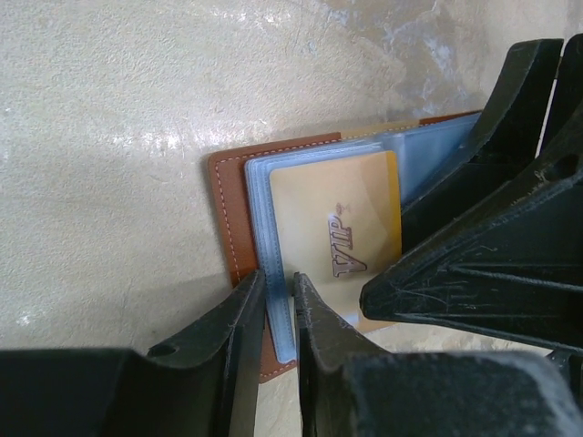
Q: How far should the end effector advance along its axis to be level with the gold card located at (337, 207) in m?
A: 0.024m.
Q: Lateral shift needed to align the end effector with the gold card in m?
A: Right: 0.025m.
